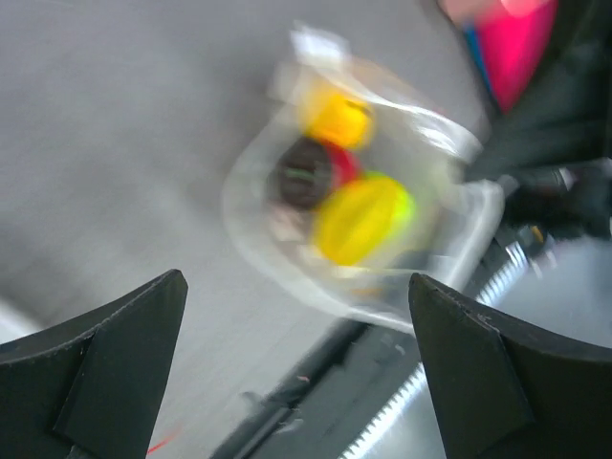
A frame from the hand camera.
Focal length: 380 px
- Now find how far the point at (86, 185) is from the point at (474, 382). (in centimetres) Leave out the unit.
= 36.7
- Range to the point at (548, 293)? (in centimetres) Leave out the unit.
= 61.6
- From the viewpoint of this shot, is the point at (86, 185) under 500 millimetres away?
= yes
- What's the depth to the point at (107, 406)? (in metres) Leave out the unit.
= 0.089
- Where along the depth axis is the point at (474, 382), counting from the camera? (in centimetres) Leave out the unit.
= 9.4
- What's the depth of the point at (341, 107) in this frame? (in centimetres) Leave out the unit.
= 38.3
